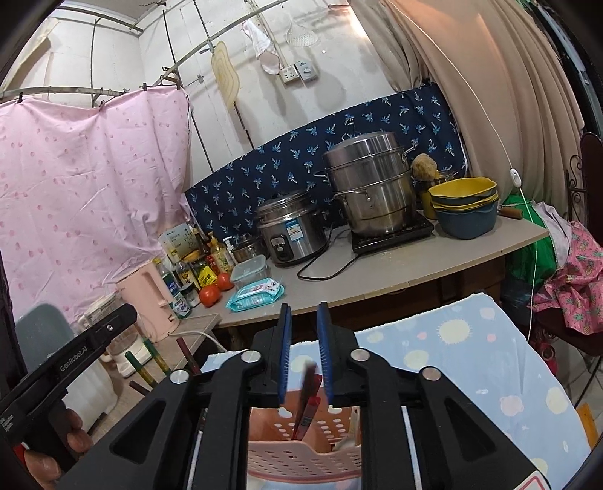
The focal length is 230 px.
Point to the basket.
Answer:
(302,460)

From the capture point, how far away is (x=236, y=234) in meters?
1.279

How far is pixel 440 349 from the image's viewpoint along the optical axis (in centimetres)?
33.0

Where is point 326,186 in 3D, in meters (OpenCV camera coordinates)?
(0.108, -0.315, 1.060)

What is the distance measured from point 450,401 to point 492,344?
0.369m

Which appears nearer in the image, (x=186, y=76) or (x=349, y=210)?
(x=349, y=210)

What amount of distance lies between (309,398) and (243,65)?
1.466m

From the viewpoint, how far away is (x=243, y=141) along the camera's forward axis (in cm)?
114.4

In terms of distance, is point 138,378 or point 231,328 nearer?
point 138,378

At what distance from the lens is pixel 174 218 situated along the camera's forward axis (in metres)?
1.132

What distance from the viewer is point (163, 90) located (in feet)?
2.975

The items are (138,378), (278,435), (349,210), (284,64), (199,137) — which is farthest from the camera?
(199,137)

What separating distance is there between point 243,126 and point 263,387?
4.318 feet

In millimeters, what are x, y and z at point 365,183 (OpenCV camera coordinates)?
(191, -216, 681)

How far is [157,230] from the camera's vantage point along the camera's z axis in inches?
40.31

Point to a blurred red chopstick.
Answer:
(306, 396)

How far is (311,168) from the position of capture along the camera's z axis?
40.68 inches

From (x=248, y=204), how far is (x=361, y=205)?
66.4 cm

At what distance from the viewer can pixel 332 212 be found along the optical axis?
112.2 centimetres
